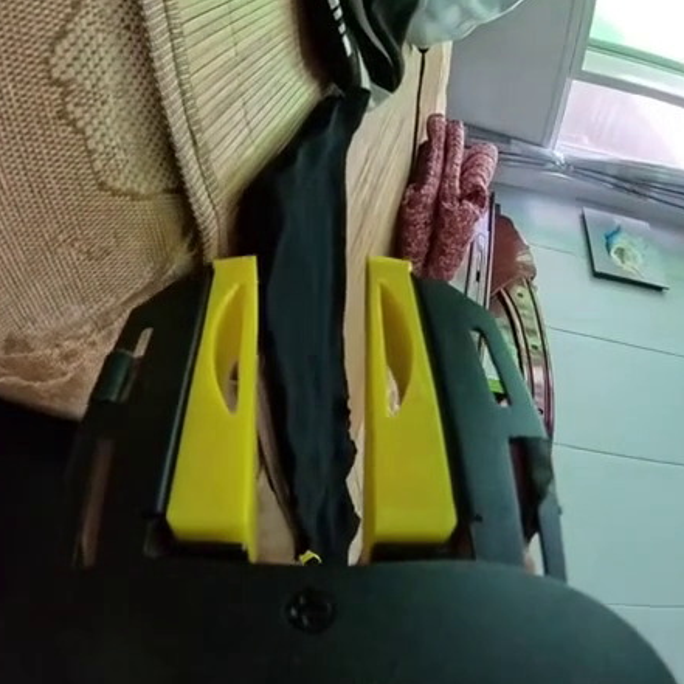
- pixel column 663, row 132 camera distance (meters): 2.088
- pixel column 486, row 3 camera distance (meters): 0.514
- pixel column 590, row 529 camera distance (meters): 1.457
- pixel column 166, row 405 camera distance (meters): 0.079
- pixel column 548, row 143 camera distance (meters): 2.359
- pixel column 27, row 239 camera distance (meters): 0.112
